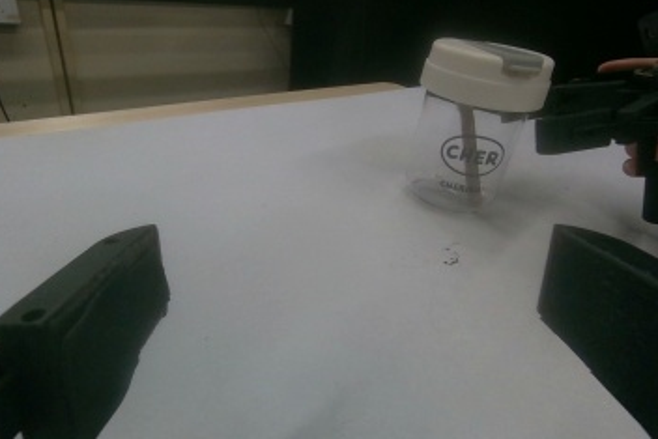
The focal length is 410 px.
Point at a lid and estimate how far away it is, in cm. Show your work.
Location: (486, 75)
Opposite edges: (427, 63), (548, 87)
Size in pixels = sqrt((548 - 427)^2 + (87 - 63)^2) = 123 px
Actual size: about 7.9 cm
Distance = focal length * actual size / size in pixels = 410 * 7.9 / 123 = 26.3 cm
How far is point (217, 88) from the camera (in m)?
1.727
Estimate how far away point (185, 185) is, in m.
0.298
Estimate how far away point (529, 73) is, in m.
0.251
